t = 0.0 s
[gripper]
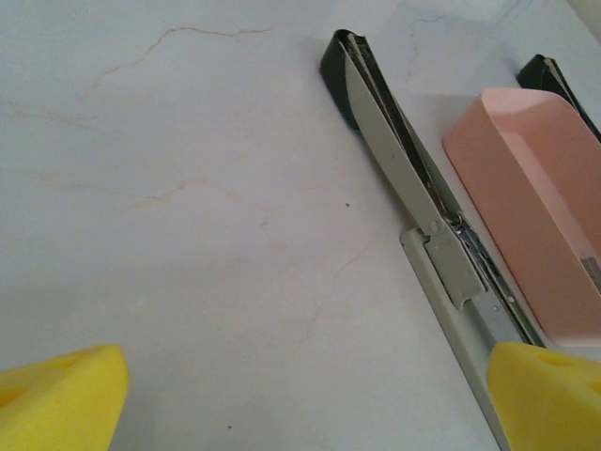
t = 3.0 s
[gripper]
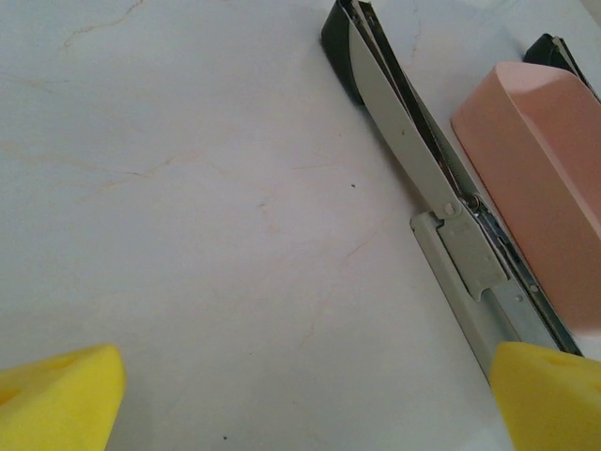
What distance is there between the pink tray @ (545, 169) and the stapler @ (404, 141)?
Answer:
about 84 mm
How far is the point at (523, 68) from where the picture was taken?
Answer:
about 251 mm
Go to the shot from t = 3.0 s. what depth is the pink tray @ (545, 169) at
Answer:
about 204 mm
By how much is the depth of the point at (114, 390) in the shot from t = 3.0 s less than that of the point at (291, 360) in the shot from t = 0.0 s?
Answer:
65 mm
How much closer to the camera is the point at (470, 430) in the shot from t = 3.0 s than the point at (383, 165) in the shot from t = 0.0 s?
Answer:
63 mm
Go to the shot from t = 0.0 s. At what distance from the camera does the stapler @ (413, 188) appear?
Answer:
about 205 mm
